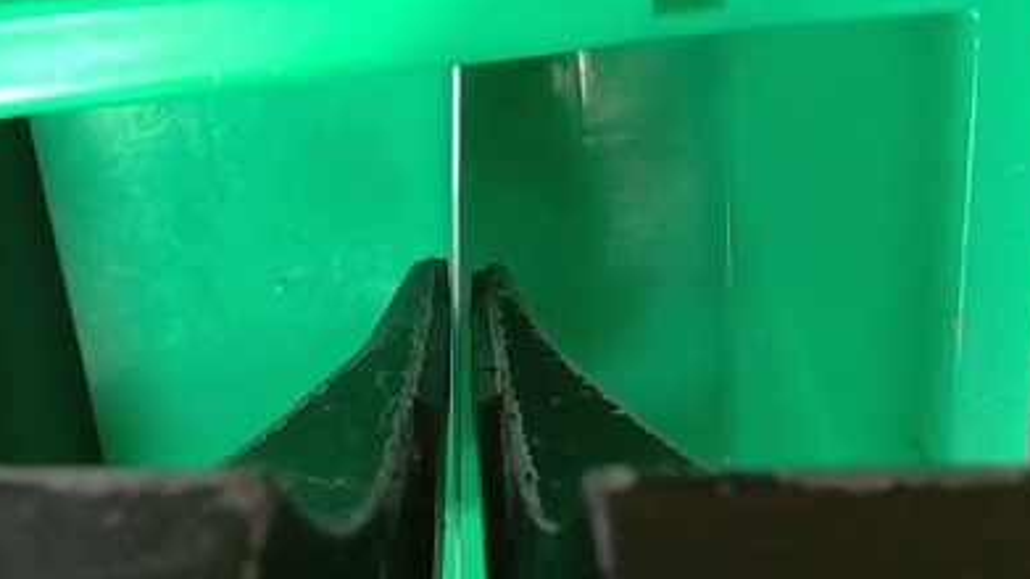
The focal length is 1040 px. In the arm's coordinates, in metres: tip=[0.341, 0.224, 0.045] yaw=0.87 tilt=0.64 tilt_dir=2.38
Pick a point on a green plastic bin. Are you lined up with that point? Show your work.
Green plastic bin: pixel (749, 140)
Going straight down, the gripper lands at: (450, 226)
Error right in the image ≈ 0.048 m
Error up in the image ≈ 0.016 m
Image right, in the arm's axes = (cos(yaw), sin(yaw)) = (cos(0.87), sin(0.87)) = (0.645, 0.764)
Image up, in the arm's axes = (-sin(yaw), cos(yaw)) = (-0.764, 0.645)
Move = error right * image right + error up * image up = 0.048 * (0.645, 0.764) + 0.016 * (-0.764, 0.645) = (0.019, 0.047) m
New position = tip + move = (0.341, 0.224) + (0.019, 0.047) = (0.360, 0.271) m
Length of the move = sqrt(0.019^2 + 0.047^2) = 0.051 m
Lined up (within 0.02 m)? 0.051 >= 0.02, so no
